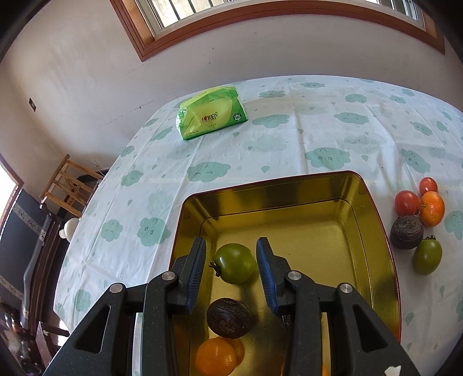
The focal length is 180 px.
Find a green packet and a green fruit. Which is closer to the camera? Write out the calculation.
Green packet: at (216, 108), depth ≈ 30.2 cm
Green fruit: at (233, 264), depth ≈ 14.2 cm
Depths: 14.2 < 30.2
Closer to the camera: green fruit
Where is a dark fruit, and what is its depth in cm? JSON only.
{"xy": [229, 318], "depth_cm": 11.4}
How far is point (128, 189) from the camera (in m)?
0.314
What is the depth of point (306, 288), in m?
0.064
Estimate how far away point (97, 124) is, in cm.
104.9
